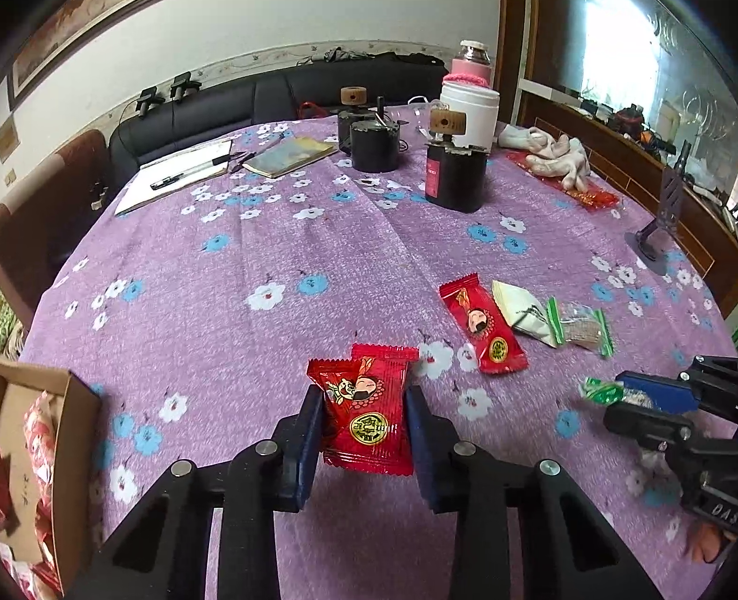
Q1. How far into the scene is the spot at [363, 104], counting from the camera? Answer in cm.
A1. about 32.1 centimeters

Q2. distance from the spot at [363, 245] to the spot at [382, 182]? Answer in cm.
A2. about 11.3 centimeters

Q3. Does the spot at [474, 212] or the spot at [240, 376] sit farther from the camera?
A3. the spot at [474, 212]

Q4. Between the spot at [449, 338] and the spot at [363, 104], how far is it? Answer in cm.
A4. about 32.8 centimeters

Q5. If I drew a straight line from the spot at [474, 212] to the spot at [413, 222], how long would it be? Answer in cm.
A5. about 6.7 centimeters

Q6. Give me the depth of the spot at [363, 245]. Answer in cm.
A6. about 21.5 centimeters

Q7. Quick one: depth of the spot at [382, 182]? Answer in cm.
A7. about 29.0 centimeters

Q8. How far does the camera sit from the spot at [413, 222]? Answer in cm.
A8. about 23.5 centimeters

